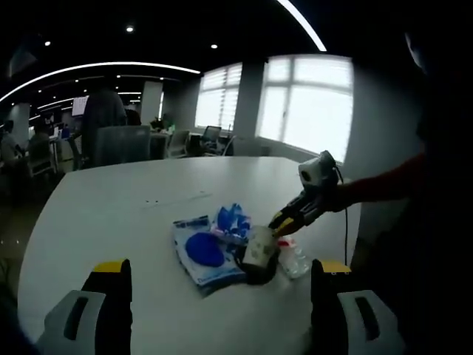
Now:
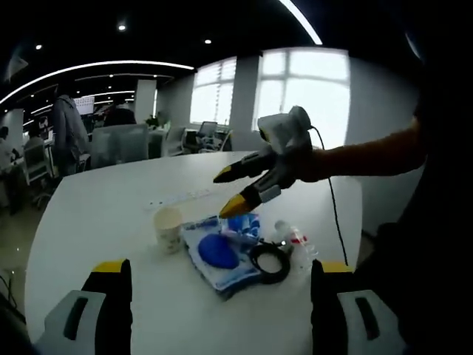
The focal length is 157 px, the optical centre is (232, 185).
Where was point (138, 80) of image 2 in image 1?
[145, 82]
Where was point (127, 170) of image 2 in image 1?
[128, 169]
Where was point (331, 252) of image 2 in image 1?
[320, 258]
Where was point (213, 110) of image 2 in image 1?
[217, 115]
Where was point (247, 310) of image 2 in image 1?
[226, 308]
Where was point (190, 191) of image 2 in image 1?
[185, 192]
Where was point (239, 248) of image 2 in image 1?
[226, 247]
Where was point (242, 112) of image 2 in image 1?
[245, 117]
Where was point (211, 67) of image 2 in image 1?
[216, 72]
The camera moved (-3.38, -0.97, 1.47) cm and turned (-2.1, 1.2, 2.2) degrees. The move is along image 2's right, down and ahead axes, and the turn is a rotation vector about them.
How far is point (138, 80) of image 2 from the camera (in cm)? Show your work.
Match in image 1: (145, 82)
Lens distortion: too large to triangulate
Depth ≈ 374.5 cm
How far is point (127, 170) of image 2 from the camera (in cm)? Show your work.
Match in image 1: (128, 169)
Lens distortion: too large to triangulate
Depth ≈ 71.3 cm
